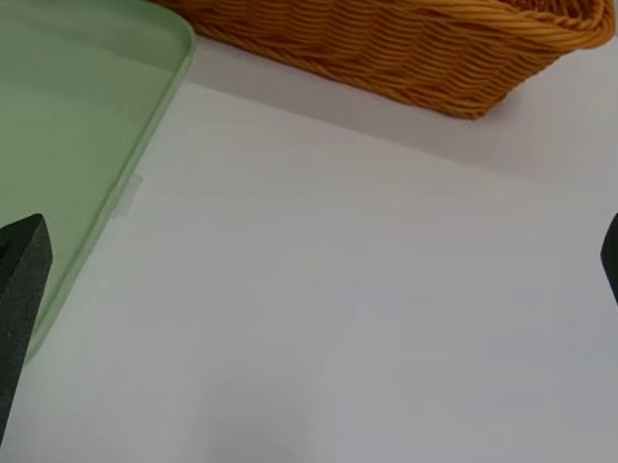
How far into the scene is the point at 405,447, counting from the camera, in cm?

28.9 centimetres.

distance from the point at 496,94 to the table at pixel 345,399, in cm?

21.8 centimetres.

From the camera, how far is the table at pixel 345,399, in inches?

11.7 inches.

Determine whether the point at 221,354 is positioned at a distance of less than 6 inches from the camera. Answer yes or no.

No.

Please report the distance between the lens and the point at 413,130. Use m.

0.434 metres.

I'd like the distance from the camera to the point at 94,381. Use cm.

27.3 centimetres.

